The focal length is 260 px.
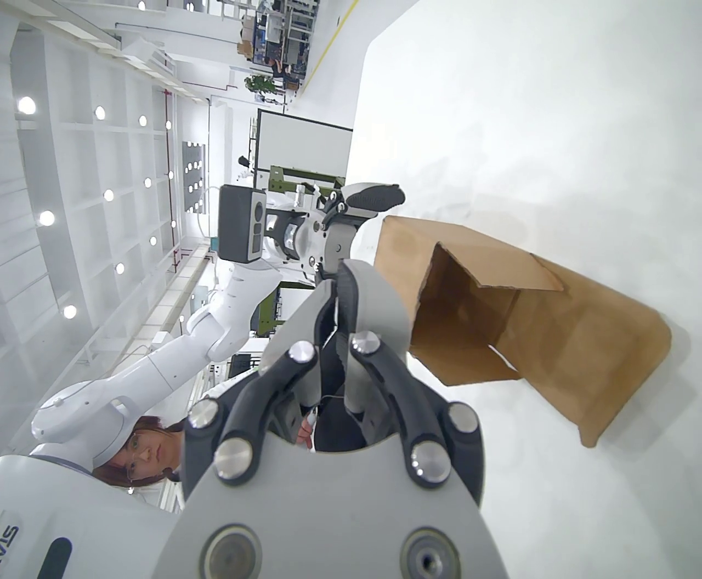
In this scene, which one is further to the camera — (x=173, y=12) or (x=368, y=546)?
(x=173, y=12)

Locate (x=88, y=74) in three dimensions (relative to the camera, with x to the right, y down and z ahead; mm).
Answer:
(-3998, -3137, 3616)

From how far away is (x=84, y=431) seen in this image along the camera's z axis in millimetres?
379

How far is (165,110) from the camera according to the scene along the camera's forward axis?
558.9 cm

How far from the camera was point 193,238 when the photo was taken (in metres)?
6.475

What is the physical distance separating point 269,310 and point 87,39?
5.080 meters

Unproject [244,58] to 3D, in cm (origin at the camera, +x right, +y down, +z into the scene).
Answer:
(-172.0, -372.6, 428.6)

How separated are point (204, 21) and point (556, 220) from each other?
6.172 meters

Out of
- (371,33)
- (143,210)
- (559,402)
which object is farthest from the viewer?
(143,210)

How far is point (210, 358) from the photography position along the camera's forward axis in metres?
0.535

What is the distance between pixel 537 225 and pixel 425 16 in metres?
0.318

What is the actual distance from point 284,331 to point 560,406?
18.3 cm

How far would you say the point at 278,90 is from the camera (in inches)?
176.60

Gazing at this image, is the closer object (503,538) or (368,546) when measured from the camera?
(368,546)

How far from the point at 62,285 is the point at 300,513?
5723 mm

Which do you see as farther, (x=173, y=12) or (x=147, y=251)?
(x=147, y=251)

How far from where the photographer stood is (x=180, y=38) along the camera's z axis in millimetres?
4013

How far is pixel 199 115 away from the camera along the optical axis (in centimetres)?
566.6

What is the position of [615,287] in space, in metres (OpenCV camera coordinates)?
(0.150, 0.007, 0.131)

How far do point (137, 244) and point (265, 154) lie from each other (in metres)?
5.491

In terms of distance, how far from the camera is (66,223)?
3.679 meters

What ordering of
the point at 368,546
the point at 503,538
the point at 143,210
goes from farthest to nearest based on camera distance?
the point at 143,210 > the point at 503,538 > the point at 368,546

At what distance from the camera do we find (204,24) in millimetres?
3997
